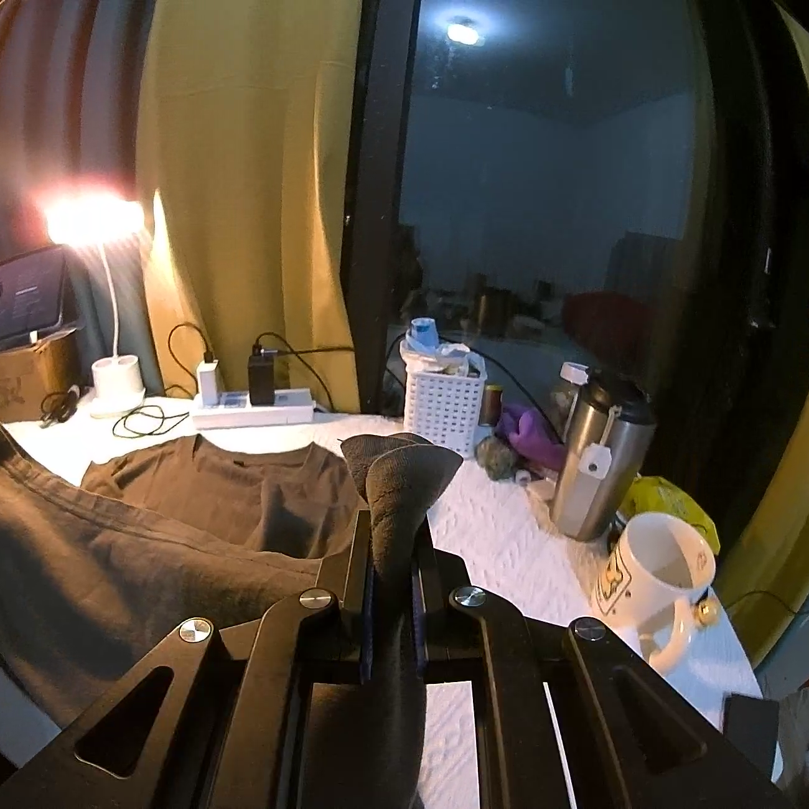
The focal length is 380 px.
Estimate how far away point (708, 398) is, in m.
0.568
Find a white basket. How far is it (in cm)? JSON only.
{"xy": [440, 406], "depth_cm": 47.3}
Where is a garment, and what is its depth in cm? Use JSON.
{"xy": [294, 504], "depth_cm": 38.4}
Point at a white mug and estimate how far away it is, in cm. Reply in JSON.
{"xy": [661, 565], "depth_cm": 27.6}
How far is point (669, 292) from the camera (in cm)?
56.5
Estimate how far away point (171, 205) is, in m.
0.393
